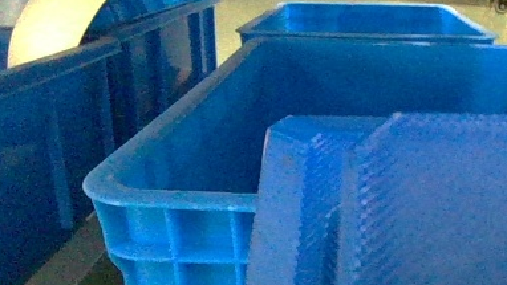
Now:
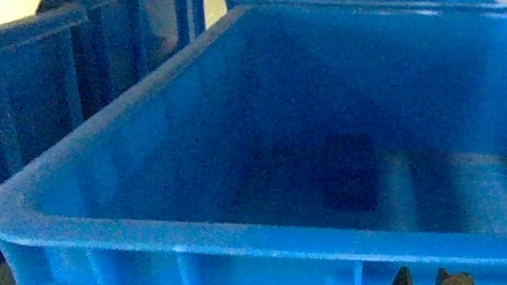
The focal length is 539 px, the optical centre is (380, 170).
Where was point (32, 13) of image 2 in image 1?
[76, 45]
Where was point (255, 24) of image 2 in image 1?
[267, 54]
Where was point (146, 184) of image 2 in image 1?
[186, 181]
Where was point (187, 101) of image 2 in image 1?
[215, 117]
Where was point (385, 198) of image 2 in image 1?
hidden
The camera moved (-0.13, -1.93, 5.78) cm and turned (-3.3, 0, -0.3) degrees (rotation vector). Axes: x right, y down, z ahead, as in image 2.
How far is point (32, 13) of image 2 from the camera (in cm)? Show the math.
In image 1: (76, 45)
Lens distortion: small
With the camera's turn undone = (76, 45) rotated by (3.3, 0, 0.3) degrees = (72, 10)
Shift in x = 72 - 32 = 40 px
Pixels from centre = 72 - 380 = -308 px
Depth = (focal length * move right - pixels from centre * move ahead) / shift = (539 * (-0.13) - (-308) * 5.78) / 40 = (-70.07 - (-1780.24)) / 40 = 1710.17 / 40 = 42.8 cm
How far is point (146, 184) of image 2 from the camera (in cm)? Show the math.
In image 1: (186, 181)
Lens distortion: small
With the camera's turn undone = (186, 181) rotated by (3.3, 0, 0.3) degrees = (186, 149)
Shift in x = 186 - 146 = 40 px
Pixels from centre = 186 - 380 = -194 px
Depth = (focal length * move right - pixels from centre * move ahead) / shift = (539 * (-0.13) - (-194) * 5.78) / 40 = (-70.07 - (-1121.32)) / 40 = 1051.25 / 40 = 26.3 cm
